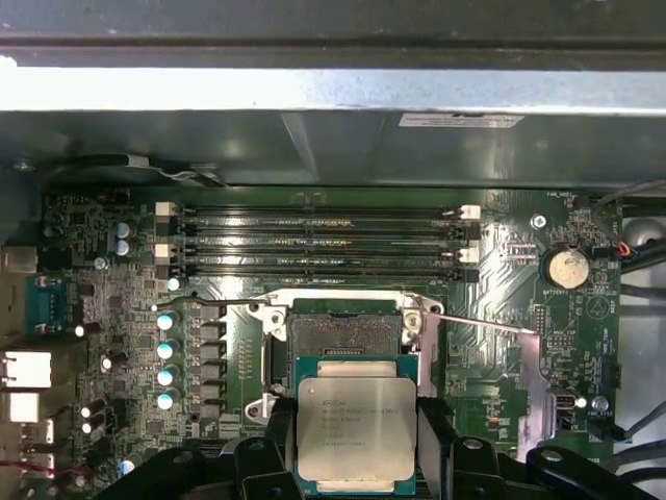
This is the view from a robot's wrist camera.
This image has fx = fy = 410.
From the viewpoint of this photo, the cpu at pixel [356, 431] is 14.9 centimetres away.
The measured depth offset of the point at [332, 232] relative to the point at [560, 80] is 15.0 centimetres.
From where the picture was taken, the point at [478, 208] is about 19.7 centimetres away.
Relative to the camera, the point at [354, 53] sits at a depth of 6.5 centimetres.
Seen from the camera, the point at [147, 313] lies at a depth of 22.0 centimetres.
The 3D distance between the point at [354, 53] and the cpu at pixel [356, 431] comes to 12.7 centimetres.
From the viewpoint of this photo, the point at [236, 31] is 6.4 centimetres away.
